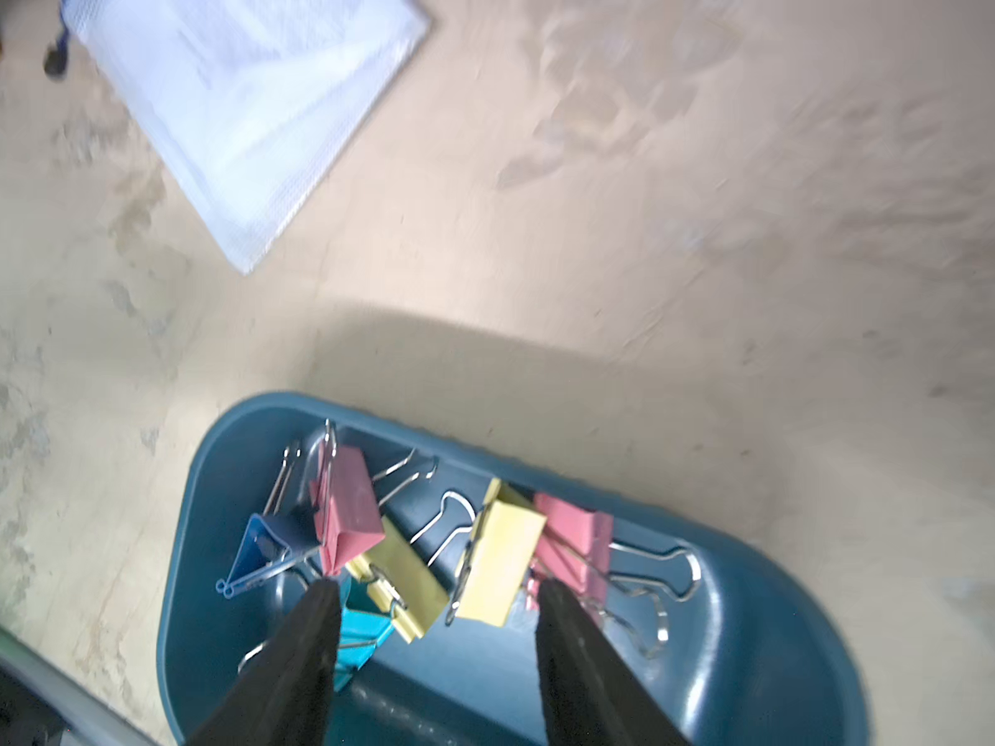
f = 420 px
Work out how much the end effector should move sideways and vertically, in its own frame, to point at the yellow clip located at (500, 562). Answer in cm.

2.6 cm right / 6.2 cm down.

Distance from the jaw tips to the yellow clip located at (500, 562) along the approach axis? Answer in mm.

65 mm.

